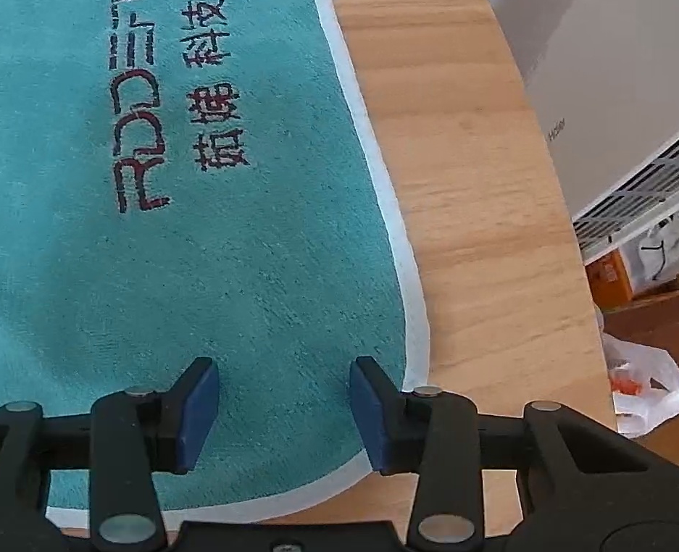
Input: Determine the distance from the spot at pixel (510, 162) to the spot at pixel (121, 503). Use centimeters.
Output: 17.1
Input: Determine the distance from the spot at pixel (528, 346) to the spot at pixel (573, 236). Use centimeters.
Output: 4.5
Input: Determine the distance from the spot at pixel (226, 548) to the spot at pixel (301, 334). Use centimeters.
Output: 10.9
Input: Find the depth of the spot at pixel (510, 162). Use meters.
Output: 0.188
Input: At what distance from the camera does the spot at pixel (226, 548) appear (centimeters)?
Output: 5.5
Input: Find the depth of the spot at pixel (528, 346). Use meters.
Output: 0.173
